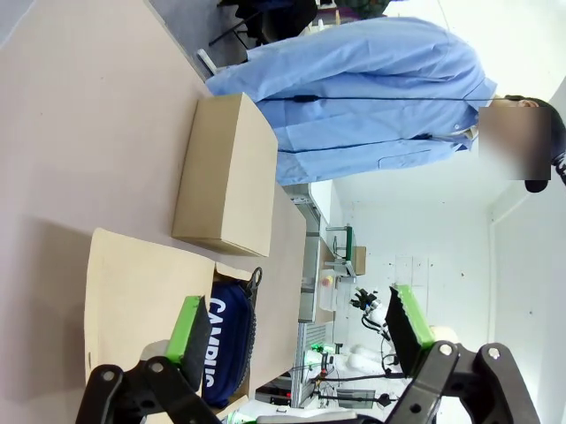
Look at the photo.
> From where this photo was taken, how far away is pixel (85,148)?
I'd say 30.5 centimetres.
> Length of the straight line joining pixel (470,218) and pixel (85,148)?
Straight line: 435.5 centimetres.
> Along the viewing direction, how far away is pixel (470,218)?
About 372.5 centimetres.
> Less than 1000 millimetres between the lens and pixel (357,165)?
yes
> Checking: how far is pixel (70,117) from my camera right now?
28.0 centimetres.
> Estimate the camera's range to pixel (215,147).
That's 47.0 centimetres.
